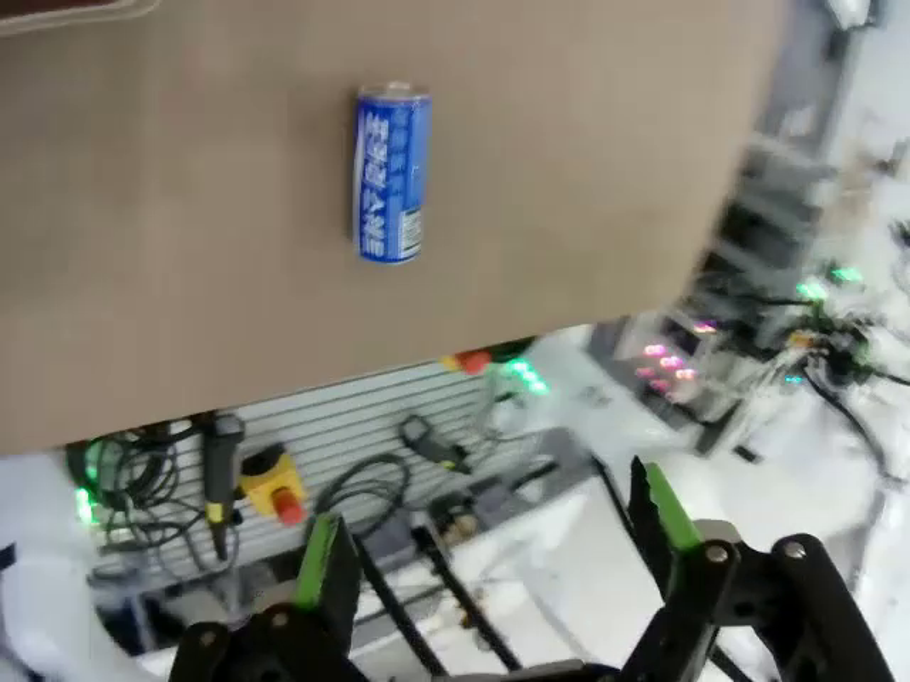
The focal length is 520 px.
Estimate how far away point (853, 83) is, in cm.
277.3
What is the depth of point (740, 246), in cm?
237.3
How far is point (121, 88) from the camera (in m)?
0.240
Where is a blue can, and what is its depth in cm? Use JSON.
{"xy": [393, 112], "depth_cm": 31.6}
